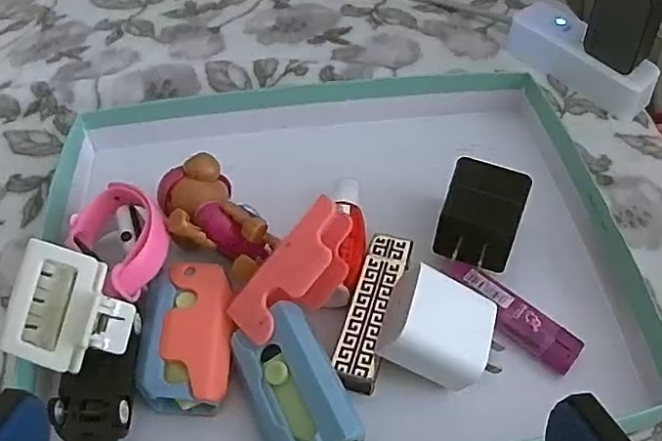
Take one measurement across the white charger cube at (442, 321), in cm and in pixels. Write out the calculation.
Actual size: about 4.4 cm
Endpoints: (417, 376), (461, 284)
Apparent size = sqrt((461 - 417)^2 + (376 - 284)^2) = 102 px
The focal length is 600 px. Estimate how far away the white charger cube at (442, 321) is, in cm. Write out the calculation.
Depth = focal length * actual size / apparent size = 600 * 4.4 / 102 = 25.9 cm
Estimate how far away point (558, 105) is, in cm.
38.7
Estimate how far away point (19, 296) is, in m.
0.235
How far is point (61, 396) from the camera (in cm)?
23.8
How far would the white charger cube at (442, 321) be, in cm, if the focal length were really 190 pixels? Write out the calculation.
Depth = focal length * actual size / apparent size = 190 * 4.4 / 102 = 8.2 cm
